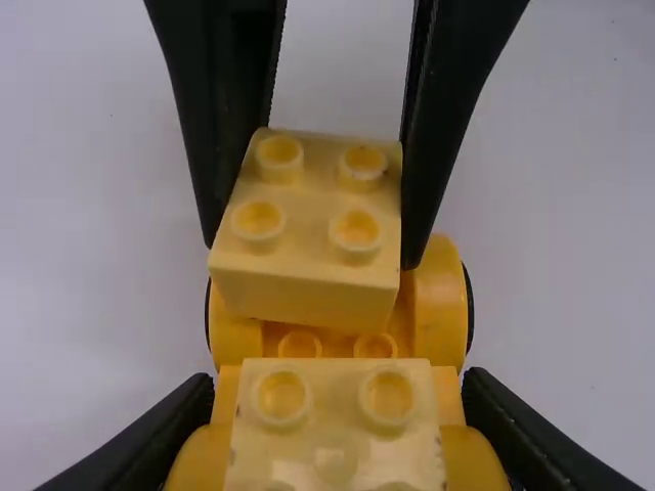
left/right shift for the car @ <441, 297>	right 22 mm
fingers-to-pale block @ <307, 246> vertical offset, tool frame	up 43 mm
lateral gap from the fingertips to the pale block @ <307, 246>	left 5 mm
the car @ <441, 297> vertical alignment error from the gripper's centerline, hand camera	up 27 mm
